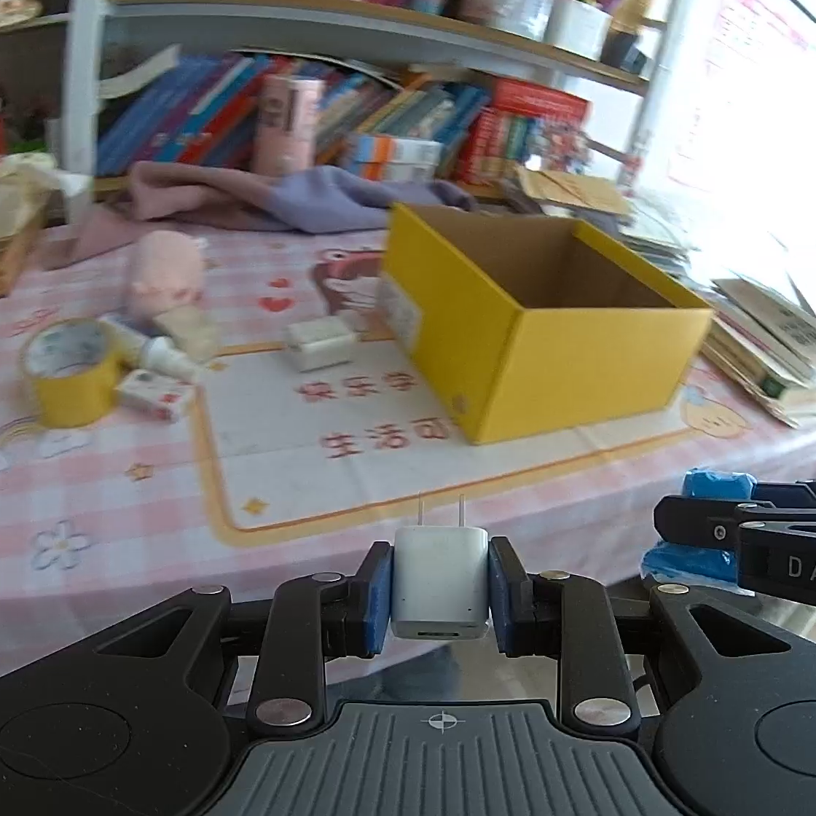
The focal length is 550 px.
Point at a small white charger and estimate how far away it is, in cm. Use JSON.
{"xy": [441, 564], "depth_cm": 13.4}
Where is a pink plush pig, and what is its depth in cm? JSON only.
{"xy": [166, 272], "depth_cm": 41.4}
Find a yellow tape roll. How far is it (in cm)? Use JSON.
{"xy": [69, 363], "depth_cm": 37.7}
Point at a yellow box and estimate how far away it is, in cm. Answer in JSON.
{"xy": [535, 324], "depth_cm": 35.7}
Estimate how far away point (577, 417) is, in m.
0.458
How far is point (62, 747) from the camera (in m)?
0.045
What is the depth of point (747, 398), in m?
0.607
